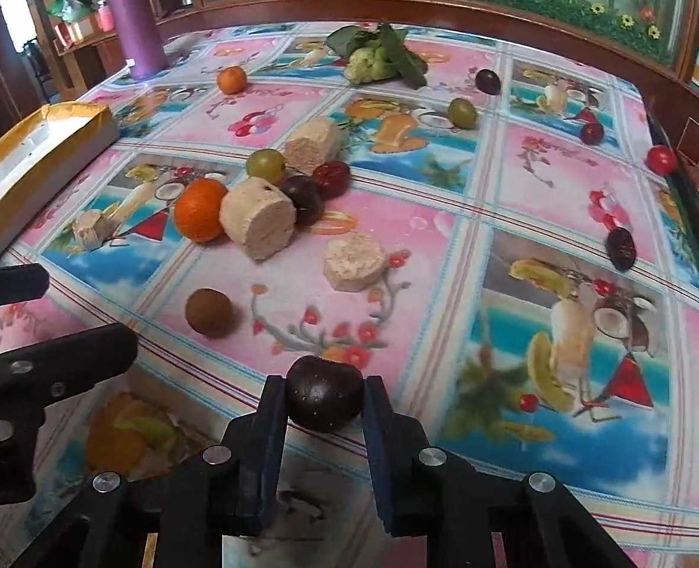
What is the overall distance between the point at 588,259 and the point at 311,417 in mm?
177

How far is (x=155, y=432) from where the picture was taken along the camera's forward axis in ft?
0.426

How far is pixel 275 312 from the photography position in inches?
6.57

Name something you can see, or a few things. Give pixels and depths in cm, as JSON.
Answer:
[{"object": "dark purple plum", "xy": [324, 393], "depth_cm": 10.8}]

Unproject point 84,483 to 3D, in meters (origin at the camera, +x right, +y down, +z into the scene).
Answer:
(-0.115, 0.088, 0.111)

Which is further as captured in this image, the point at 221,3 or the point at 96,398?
the point at 221,3

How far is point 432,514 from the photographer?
62mm

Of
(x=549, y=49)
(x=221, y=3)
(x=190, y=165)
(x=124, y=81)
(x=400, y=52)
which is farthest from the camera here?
(x=221, y=3)

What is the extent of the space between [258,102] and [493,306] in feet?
0.916

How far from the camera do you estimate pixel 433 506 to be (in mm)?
63

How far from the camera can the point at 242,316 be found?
0.166 m

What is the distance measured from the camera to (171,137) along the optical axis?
28.1cm

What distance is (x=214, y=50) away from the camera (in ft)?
1.473

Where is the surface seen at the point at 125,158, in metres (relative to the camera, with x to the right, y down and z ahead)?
(-0.196, -0.113, 0.267)

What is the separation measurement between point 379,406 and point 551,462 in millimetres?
85

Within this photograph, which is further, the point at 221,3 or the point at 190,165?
the point at 221,3

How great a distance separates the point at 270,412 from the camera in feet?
0.299

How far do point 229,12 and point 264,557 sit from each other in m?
1.557
